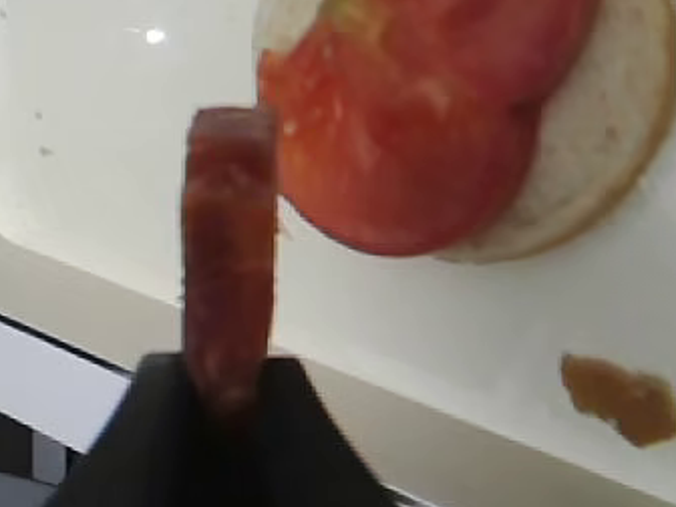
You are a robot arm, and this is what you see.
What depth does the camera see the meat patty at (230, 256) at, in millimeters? 112 mm.
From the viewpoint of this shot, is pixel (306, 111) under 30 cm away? Yes.
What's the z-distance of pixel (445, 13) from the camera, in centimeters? 18.9 cm.
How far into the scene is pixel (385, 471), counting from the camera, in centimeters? 23.9 cm.
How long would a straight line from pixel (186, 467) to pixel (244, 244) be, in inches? 1.0 in.
